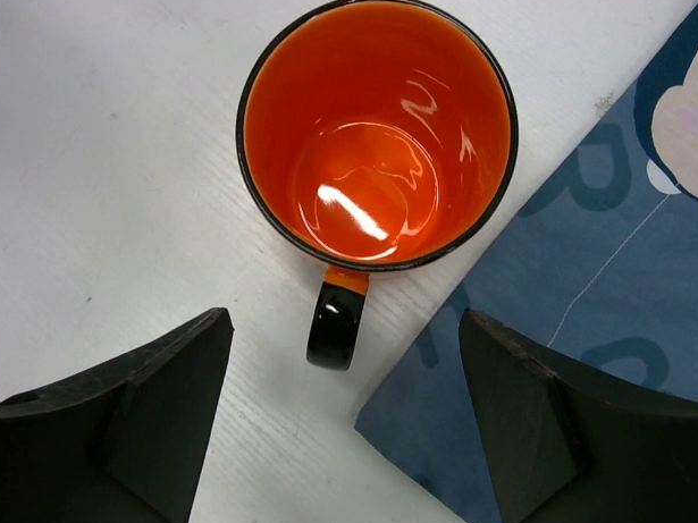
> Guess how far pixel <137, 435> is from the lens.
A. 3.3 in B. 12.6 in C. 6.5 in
A.
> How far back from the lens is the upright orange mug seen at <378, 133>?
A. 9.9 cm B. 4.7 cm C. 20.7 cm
C.
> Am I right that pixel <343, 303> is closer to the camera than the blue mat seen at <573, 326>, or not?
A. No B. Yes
B.
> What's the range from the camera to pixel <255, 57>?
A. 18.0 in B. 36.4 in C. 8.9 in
C.
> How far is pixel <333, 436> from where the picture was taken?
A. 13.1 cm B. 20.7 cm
B.
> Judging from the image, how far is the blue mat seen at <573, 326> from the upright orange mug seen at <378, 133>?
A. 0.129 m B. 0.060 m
A.
